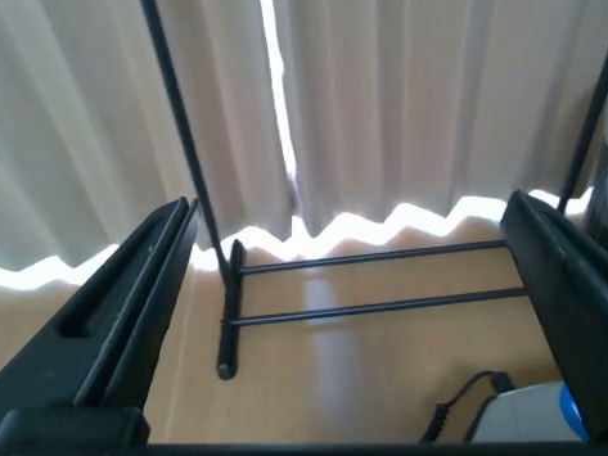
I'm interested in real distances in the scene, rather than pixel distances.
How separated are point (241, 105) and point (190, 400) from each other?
619 millimetres

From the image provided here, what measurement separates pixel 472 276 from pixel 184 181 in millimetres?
722

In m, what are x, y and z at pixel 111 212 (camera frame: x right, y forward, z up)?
(-0.496, 1.086, 0.040)

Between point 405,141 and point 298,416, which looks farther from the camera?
point 405,141

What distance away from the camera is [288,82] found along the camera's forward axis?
85.2cm

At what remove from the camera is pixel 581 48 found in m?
0.871

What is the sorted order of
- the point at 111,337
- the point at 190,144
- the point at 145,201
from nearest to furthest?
the point at 111,337 → the point at 190,144 → the point at 145,201

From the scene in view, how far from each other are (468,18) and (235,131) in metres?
0.537

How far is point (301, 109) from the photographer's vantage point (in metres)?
0.895

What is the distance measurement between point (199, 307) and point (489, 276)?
27.41 inches

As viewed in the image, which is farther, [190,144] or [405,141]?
[405,141]

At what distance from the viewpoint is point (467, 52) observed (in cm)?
83.5

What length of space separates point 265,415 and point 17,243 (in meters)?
0.810

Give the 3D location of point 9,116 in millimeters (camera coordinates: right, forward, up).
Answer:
(-622, 896, 237)

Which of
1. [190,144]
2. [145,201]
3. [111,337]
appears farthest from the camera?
[145,201]

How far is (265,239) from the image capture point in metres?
1.143

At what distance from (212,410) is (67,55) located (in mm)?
727

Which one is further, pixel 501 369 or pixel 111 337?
pixel 501 369

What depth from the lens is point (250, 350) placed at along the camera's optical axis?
0.905 metres

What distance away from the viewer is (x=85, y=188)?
3.458 ft

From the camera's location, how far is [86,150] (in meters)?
0.958

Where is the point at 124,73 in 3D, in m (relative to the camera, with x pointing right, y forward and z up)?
(-0.363, 0.848, 0.311)

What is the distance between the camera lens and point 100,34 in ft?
2.582
